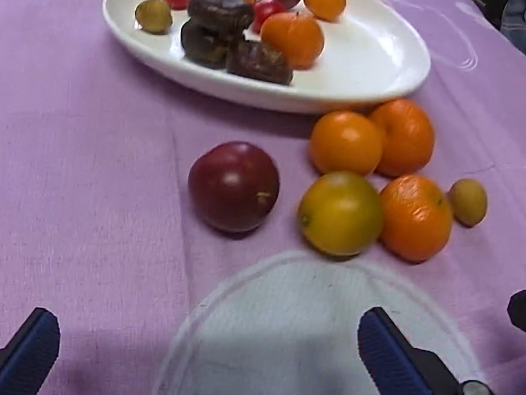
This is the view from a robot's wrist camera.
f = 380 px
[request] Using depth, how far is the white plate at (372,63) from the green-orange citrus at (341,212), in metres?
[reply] It's about 0.18 metres.
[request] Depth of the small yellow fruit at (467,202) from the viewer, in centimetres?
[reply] The small yellow fruit at (467,202) sits about 18 centimetres away.
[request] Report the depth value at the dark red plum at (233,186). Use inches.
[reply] That's 6 inches.
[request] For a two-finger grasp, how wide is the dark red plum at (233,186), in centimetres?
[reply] I'd estimate 4 centimetres.
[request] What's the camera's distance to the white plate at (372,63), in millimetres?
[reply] 266 millimetres.
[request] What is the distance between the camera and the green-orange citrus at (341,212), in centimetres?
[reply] 15 centimetres from the camera.
